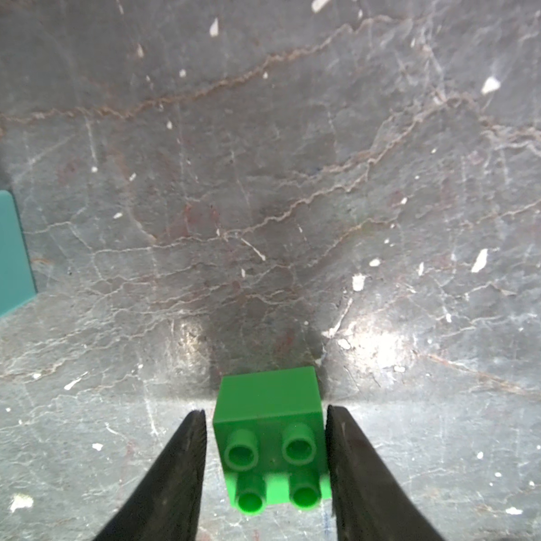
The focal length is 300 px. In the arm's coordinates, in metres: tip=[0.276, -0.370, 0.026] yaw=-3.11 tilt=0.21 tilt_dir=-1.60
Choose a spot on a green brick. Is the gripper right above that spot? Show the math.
Green brick: at (268, 419)
Where the gripper would land: (266, 429)
Offset right in the image ≈ 0.000 m
Offset up in the image ≈ 0.012 m
Image right, in the arm's axes = (cos(yaw), sin(yaw)) = (cos(-3.11), sin(-3.11)) = (-1.000, -0.032)
Image up, in the arm's axes = (-sin(yaw), cos(yaw)) = (0.032, -1.000)
Move = offset right × image right + offset up × image up = 0.000 × (-1.000, -0.032) + 0.012 × (0.032, -1.000) = (0.000, -0.012) m
New position = tip + move = (0.276, -0.370) + (0.000, -0.012) = (0.276, -0.382) m
Length of the move = √(0.000² + (-0.012)²) = 0.012 m
Lined up (within 0.02 m)? 0.012 < 0.02, so yes
